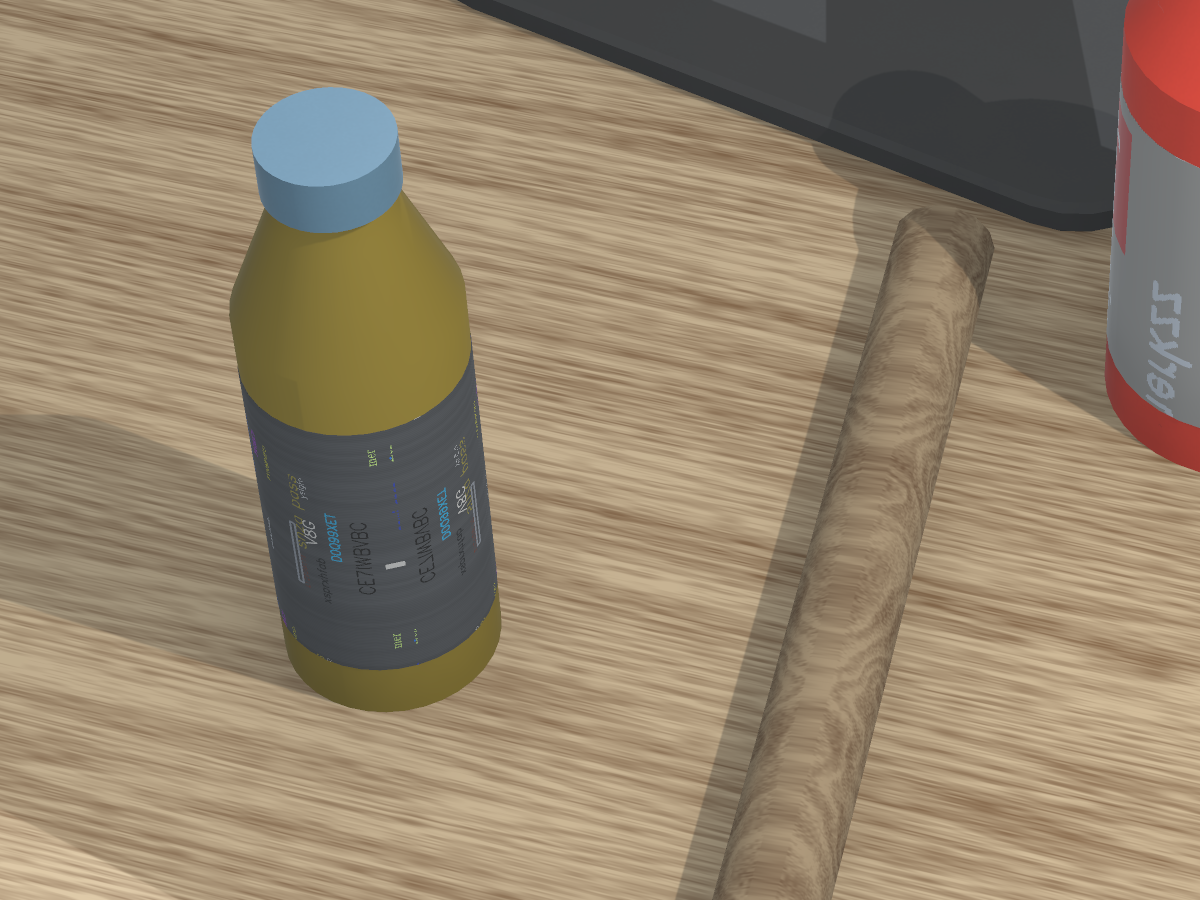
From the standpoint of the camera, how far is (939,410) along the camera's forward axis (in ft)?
3.085

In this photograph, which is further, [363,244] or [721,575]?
[721,575]

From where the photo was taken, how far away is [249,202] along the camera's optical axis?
103.1 cm

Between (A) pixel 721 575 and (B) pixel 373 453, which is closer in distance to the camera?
(B) pixel 373 453

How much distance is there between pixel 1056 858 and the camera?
874mm

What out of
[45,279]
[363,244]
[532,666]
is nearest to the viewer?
[363,244]

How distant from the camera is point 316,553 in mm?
877

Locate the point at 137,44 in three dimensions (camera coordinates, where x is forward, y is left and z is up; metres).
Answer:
(1.076, 0.124, 0.109)

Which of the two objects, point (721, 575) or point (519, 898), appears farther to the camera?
point (721, 575)

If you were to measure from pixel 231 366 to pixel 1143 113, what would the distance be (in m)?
0.242

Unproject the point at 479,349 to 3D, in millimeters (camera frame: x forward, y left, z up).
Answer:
(990, 30, 25)

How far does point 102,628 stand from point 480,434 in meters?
0.114

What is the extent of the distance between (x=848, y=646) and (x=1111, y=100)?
20.7 centimetres

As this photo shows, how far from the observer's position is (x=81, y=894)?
882mm

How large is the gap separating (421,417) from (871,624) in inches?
4.61

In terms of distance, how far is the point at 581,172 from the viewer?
1032mm

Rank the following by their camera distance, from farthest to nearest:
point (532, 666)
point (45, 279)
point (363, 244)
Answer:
point (45, 279)
point (532, 666)
point (363, 244)

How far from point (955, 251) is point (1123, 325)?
5.1cm

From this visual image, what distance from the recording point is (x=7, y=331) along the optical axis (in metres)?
1.004

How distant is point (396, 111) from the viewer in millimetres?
1052

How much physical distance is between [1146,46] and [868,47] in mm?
172

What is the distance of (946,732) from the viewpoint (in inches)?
35.42

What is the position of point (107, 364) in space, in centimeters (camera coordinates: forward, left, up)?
(99.4, 12.2, 2.1)
